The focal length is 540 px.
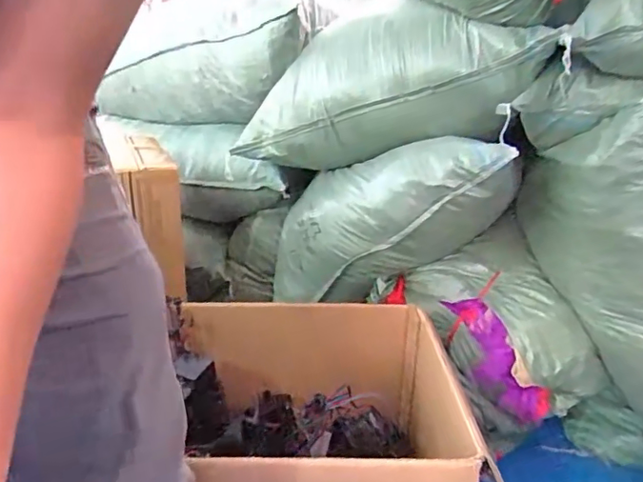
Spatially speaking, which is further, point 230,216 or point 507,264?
point 230,216

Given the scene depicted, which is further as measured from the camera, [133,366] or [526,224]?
[526,224]

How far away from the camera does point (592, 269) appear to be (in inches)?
38.92

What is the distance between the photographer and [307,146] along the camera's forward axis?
1.224 metres

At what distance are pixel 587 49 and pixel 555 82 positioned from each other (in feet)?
0.237

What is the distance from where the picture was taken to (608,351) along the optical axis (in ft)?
3.185

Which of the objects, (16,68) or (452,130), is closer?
(16,68)

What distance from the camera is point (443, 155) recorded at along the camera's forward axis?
39.69 inches

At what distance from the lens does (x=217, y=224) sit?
5.161ft

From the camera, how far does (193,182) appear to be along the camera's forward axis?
147.2 cm

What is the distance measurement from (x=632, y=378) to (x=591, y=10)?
0.635 meters

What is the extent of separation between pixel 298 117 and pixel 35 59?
96.9cm

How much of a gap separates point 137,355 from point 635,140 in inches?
30.51

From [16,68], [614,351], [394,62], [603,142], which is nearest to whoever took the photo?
[16,68]

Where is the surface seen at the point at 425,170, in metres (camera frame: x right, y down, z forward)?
(0.198, -0.135, 1.020)

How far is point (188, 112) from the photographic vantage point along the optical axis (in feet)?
4.953

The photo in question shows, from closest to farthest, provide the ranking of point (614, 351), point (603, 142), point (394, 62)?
point (603, 142)
point (614, 351)
point (394, 62)

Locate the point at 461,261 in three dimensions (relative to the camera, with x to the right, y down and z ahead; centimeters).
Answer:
(30.0, 4.4, 114.0)

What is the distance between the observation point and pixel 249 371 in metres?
1.110

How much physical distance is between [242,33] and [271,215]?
0.456 meters

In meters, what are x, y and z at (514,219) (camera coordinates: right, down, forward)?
(0.413, -0.046, 1.129)

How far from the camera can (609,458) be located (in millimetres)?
1088

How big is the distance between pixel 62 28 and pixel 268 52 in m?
1.057
